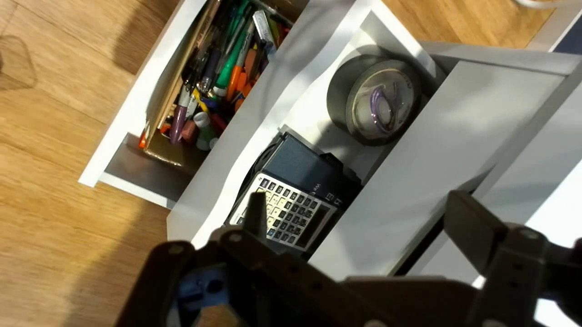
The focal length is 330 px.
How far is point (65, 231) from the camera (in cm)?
83.6
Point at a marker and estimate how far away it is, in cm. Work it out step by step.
Location: (237, 69)
Opposite edges: (227, 100), (252, 23)
Span in pixels = √((252 - 227)² + (100 - 23)²) = 81 px
True span ≈ 10.6 cm
Depth = focal length × true span / span in pixels = 330 × 10.6 / 81 = 43.2 cm
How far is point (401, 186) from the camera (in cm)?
31.0
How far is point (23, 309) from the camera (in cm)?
88.1
